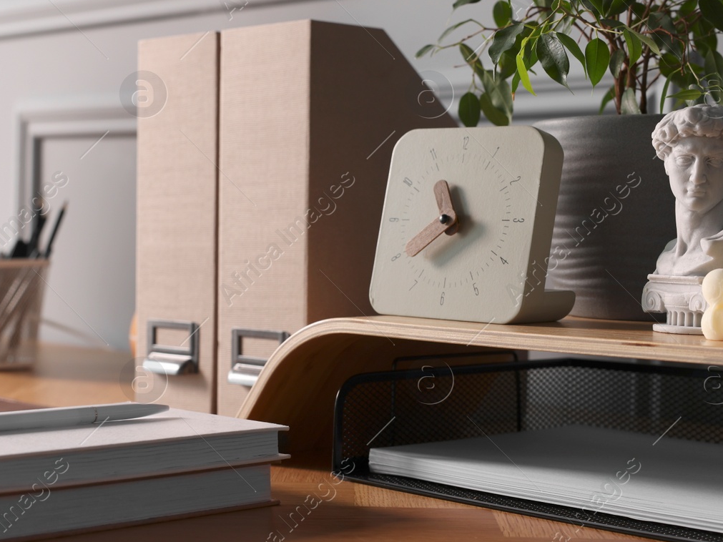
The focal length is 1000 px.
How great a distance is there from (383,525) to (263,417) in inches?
7.0

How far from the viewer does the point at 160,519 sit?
1.79ft

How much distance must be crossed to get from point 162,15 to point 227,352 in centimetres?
73

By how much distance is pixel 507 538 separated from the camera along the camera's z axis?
1.80 ft

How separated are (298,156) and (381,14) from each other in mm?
454

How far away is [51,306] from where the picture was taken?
1523 millimetres

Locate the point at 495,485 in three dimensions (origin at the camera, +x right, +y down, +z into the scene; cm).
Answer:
(8, 13, 62)

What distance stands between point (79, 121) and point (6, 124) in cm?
18

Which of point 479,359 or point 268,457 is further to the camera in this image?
point 479,359

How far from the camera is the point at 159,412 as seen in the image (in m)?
0.63

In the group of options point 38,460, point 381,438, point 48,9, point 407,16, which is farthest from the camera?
point 48,9

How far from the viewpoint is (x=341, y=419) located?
26.8 inches

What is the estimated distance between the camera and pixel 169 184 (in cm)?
85

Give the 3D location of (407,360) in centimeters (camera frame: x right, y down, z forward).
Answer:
(4, 7, 77)

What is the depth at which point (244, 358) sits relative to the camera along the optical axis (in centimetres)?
79

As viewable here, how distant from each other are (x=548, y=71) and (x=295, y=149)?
20 centimetres

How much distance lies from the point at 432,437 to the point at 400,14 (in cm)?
56

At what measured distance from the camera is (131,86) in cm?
119

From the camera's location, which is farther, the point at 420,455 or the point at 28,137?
the point at 28,137

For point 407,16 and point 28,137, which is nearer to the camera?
point 407,16

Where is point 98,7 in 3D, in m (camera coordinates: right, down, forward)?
(-0.39, -0.39, 1.44)

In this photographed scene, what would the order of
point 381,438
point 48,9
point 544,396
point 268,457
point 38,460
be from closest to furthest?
point 38,460 → point 268,457 → point 381,438 → point 544,396 → point 48,9

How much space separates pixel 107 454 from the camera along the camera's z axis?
20.7 inches
